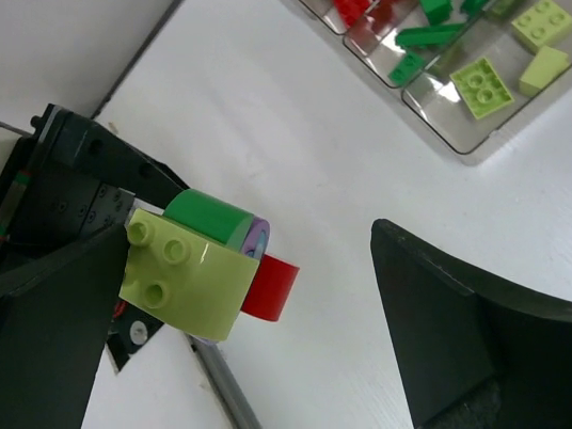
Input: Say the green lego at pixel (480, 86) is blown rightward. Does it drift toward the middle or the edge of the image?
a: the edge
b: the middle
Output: a: the edge
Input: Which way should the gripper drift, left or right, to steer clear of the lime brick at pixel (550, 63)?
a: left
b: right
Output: a: left
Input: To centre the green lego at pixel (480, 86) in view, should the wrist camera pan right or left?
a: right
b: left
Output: a: right
